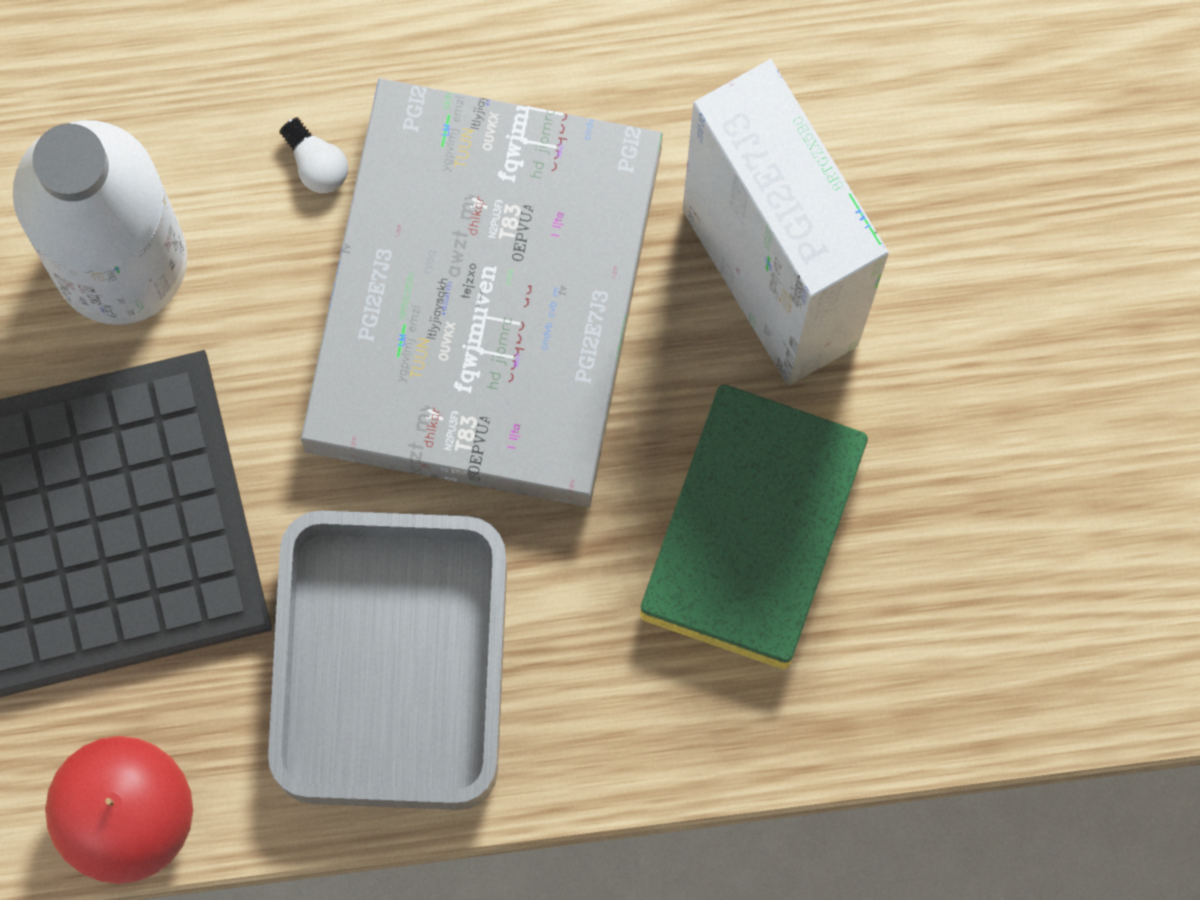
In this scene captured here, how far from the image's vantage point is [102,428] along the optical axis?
171.6 centimetres

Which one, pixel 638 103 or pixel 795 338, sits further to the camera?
pixel 638 103

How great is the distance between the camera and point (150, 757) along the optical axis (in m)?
1.658

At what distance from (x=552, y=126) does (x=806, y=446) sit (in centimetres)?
18.4

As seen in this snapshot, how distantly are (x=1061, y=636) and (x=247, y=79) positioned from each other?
449mm

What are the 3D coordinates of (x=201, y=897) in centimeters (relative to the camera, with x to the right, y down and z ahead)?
(-25.5, 28.6, 245.6)

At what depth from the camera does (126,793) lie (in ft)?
5.397

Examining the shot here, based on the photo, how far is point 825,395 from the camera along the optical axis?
1738mm

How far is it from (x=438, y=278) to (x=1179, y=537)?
352mm

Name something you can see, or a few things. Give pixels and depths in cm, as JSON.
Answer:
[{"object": "bottle", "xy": [100, 221], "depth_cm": 160.6}, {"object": "bulb", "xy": [315, 158], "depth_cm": 173.5}]

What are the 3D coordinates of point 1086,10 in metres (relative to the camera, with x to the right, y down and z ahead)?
(0.224, -0.203, 1.772)

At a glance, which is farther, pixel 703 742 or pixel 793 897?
pixel 793 897

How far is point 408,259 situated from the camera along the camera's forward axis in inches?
67.52

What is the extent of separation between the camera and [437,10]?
1771 mm

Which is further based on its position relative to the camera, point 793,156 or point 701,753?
point 701,753

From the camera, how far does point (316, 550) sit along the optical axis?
172.1 cm

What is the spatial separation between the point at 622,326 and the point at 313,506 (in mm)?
161

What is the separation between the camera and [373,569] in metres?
1.719
